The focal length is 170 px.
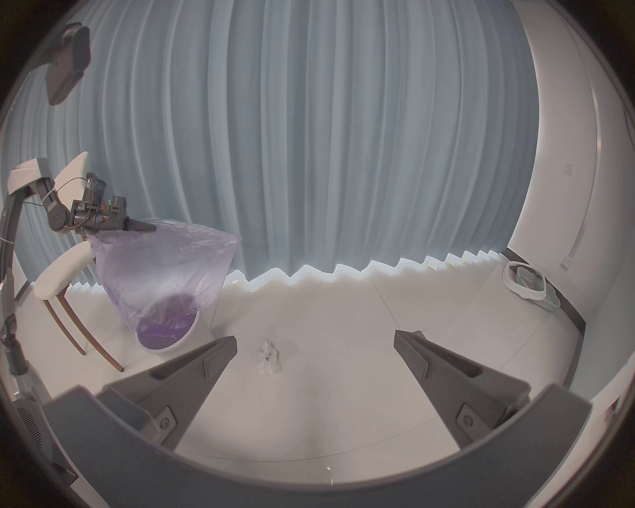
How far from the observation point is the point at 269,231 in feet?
2.487

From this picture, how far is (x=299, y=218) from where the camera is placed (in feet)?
2.400

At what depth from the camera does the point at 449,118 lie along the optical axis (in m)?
0.483

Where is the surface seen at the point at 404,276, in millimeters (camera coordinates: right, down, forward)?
(489, 117, 904)

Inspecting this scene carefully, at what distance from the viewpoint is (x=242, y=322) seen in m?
0.664

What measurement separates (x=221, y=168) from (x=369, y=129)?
0.568 metres

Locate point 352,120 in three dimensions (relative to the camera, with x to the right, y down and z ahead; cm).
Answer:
(12.4, -48.0, 50.8)

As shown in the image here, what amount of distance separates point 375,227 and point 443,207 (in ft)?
1.209

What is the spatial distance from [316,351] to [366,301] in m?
0.330

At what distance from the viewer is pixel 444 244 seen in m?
0.853

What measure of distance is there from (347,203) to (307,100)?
427 millimetres

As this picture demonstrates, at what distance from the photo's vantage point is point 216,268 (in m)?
0.433

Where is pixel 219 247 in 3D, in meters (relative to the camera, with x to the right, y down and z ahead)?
(-0.258, -0.021, 0.416)

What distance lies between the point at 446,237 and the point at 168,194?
4.589 ft

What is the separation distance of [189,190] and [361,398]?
95.3cm

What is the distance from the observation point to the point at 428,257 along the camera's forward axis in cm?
96.1

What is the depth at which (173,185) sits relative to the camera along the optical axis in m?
0.548

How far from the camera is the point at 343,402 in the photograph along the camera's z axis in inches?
16.45

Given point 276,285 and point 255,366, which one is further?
point 276,285
